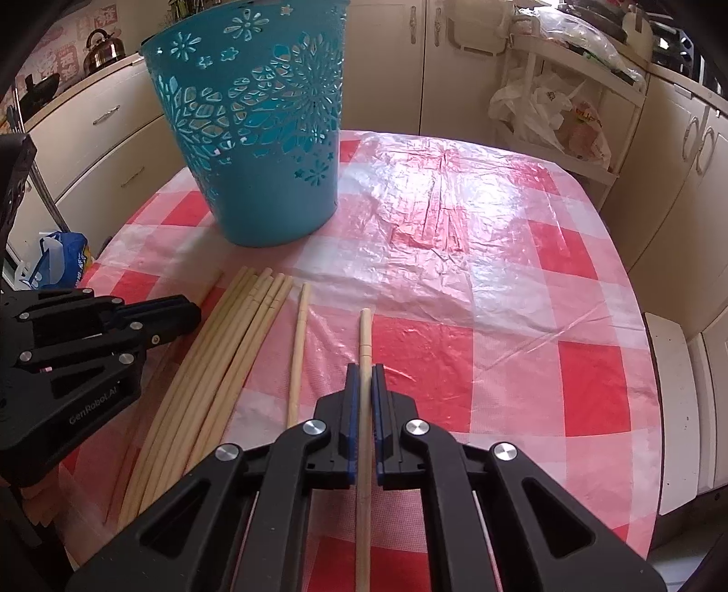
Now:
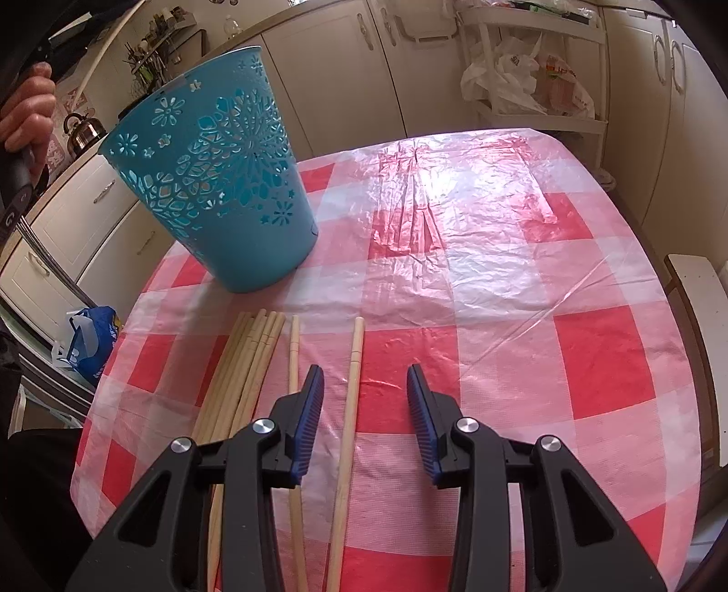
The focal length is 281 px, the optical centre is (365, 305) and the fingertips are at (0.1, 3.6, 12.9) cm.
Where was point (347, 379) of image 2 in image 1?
[358, 364]
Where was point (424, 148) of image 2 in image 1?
[453, 151]
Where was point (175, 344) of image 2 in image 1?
[156, 286]
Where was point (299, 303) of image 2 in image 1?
[311, 271]
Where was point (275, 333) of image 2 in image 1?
[281, 297]
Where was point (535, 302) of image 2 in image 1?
[544, 324]
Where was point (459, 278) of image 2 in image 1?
[480, 284]
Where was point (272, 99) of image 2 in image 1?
[343, 56]
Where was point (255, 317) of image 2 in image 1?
[260, 275]
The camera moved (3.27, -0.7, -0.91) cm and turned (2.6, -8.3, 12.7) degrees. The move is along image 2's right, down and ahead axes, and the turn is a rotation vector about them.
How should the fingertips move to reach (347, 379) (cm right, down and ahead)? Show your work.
Match in image 1: (358, 364)
Lens distortion: small
With the camera's turn undone = (358, 364) rotated by (-2.6, 8.3, -12.7) degrees = (414, 374)
Disparity in x = 414 - 347 = 67 px
Pixels from centre = 414 - 365 = 49 px
Depth = (focal length * move right - pixels from centre * move ahead) / disparity = (281 * 3.27 - 49 * (-0.91)) / 67 = (918.87 - (-44.59)) / 67 = 963.46 / 67 = 14.4 cm
Right of the camera = (x - centre x) * depth / focal length = (347 - 365) * 14.4 / 281 = -0.9 cm
Down from the camera = (y - centre y) * depth / focal length = (379 - 305) * 14.4 / 281 = 3.8 cm
From the fingertips = (right, down, depth) - fingertips = (-0.9, 3.8, 14.4) - (0.1, 3.6, 12.9) = (-1.0, 0.2, 1.5) cm
Would the fingertips close on that exact spot? maybe
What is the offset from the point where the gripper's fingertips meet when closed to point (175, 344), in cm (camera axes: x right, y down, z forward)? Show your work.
Match in image 1: (156, 286)
Lens distortion: significant, but it mostly cancels in the depth
With the camera's turn undone = (156, 286) rotated by (-2.6, 8.3, -12.7) degrees = (215, 338)
Disparity in x = 215 - 175 = 40 px
Pixels from centre = 215 - 365 = -150 px
Depth = (focal length * move right - pixels from centre * move ahead) / disparity = (281 * 3.27 - (-150) * (-0.91)) / 40 = (918.87 - 136.5) / 40 = 782.37 / 40 = 19.6 cm
Right of the camera ~ -16.1 cm
Down from the camera ~ 3.3 cm
From the fingertips = (right, down, depth) - fingertips = (-16.1, 3.3, 19.6) - (0.1, 3.6, 12.9) = (-16.2, -0.3, 6.7) cm
Would the fingertips close on that exact spot? no
